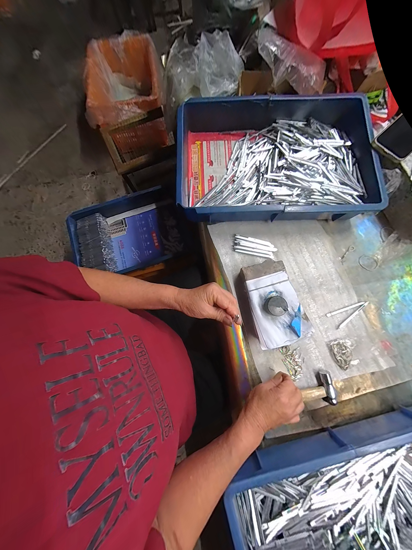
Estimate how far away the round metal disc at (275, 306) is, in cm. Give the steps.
Endpoints: (263, 306), (288, 306)
Physical span ~ 4.8 cm
Span in the image = 288 - 263 = 25 px
Focal length ~ 180 px
Depth = focal length * physical span / span in the image = 180 * 4.8 / 25 = 34.6 cm
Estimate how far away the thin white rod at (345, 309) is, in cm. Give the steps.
Endpoints: (325, 315), (364, 302)
Physical span ~ 9.1 cm
Span in the image = sqrt((364 - 325)**2 + (315 - 302)**2) = 41 px
Depth = focal length * physical span / span in the image = 180 * 9.1 / 41 = 40.0 cm
